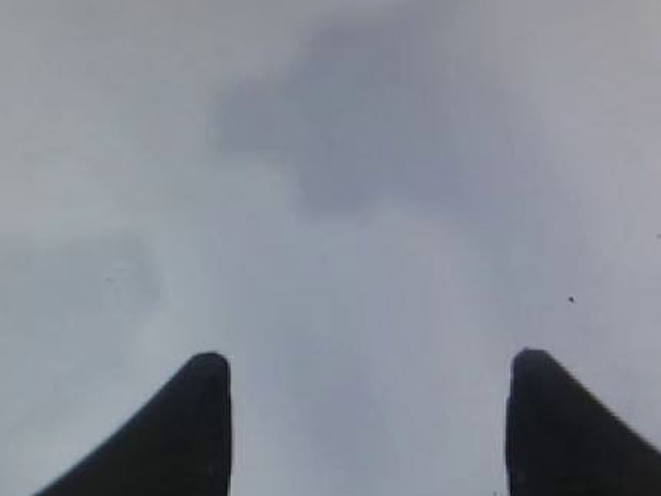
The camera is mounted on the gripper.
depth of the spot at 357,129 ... 24.3cm
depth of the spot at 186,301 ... 23.5cm
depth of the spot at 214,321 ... 23.6cm
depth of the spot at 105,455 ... 8.9cm
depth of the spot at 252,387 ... 23.6cm
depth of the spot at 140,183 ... 23.4cm
